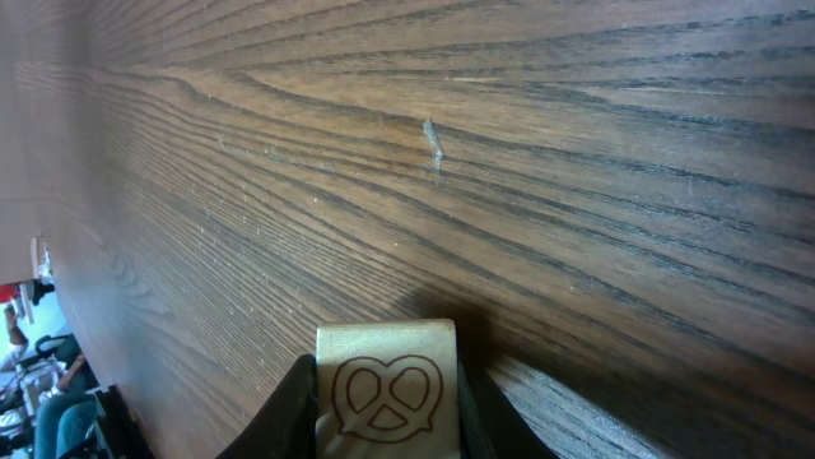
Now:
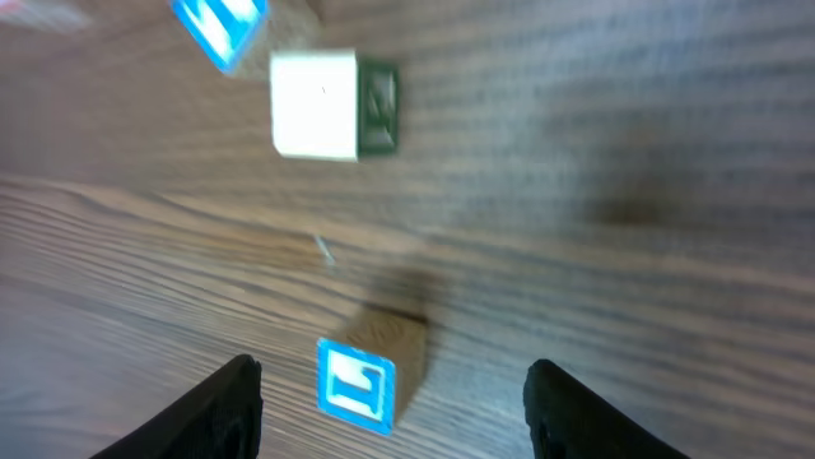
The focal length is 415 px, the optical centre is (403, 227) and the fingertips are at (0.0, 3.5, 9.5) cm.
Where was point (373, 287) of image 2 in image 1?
[490, 203]
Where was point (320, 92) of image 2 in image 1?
out of view
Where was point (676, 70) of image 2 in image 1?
out of view
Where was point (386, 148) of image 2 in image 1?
out of view
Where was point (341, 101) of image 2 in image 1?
out of view
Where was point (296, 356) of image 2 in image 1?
[371, 302]
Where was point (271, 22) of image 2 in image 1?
out of view
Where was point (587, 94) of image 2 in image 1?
out of view
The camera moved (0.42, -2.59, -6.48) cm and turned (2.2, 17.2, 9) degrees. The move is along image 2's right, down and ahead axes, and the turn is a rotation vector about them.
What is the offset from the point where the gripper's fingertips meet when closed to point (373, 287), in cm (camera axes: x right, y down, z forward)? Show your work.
Same point in image 1: (490, 203)
Lens distortion: small
Corrected for the turn = (490, 203) rotated by (-2.2, -17.2, -9) degrees = (361, 216)
Parallax in y = 216 − 287 = -71 px
Pixels from centre = 216 − 227 = -11 px
Depth = (focal length × move down − pixels from centre × move ahead) ÷ parallax = (415 × (-2.59) − (-11) × (-6.48)) ÷ (-71) = (-1074.85 − 71.28) ÷ (-71) = -1146.13 ÷ (-71) = 16.1 cm
Right of the camera = (x − centre x) × depth ÷ focal length = (373 − 403) × 16.1 ÷ 415 = -1.2 cm
Down from the camera = (y − centre y) × depth ÷ focal length = (287 − 227) × 16.1 ÷ 415 = 2.3 cm
From the fingertips = (right, down, depth) − fingertips = (-1.2, 2.3, 16.1) − (0.0, 3.5, 9.5) = (-1.2, -1.2, 6.6) cm
Between the fingers? no
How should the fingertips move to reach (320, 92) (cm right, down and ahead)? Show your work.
Same point in image 1: out of view, so can't triangulate
Depth by eye ≈ 12.3 cm
Right of the camera = (x − centre x) × depth ÷ focal length = (320 − 403) × 12.3 ÷ 415 = -2.5 cm
Down from the camera = (y − centre y) × depth ÷ focal length = (92 − 227) × 12.3 ÷ 415 = -4.0 cm
From the fingertips = (right, down, depth) − fingertips = (-2.5, -4.0, 12.3) − (0.0, 3.5, 9.5) = (-2.5, -7.5, 2.8) cm
Between the fingers? no
